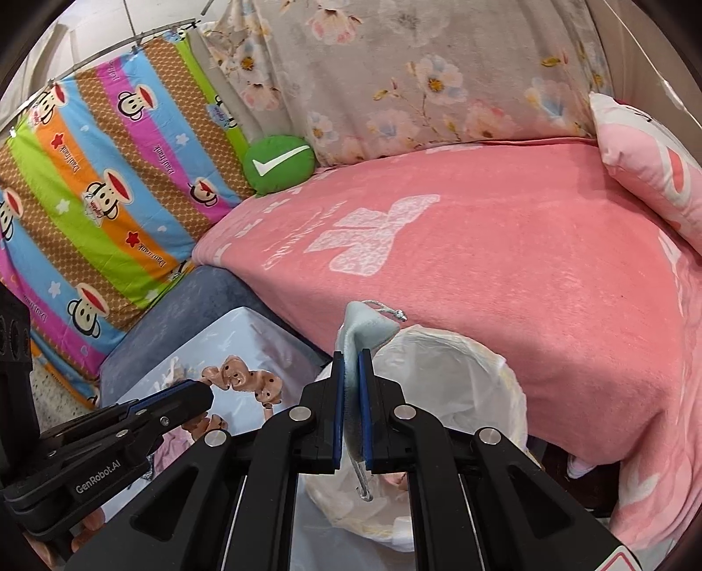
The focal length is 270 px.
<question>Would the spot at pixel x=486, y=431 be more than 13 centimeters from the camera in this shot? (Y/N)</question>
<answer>N</answer>
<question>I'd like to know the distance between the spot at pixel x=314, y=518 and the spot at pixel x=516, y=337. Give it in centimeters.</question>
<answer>I'd say 28.6 centimeters.</answer>
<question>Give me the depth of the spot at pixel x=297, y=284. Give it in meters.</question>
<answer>It's 0.509 meters away.</answer>
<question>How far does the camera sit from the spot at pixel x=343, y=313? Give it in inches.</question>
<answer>Maybe 17.7 inches.</answer>
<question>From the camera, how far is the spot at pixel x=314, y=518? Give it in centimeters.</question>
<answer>Around 20.8 centimeters.</answer>
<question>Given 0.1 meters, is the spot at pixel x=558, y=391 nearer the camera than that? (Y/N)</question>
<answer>N</answer>
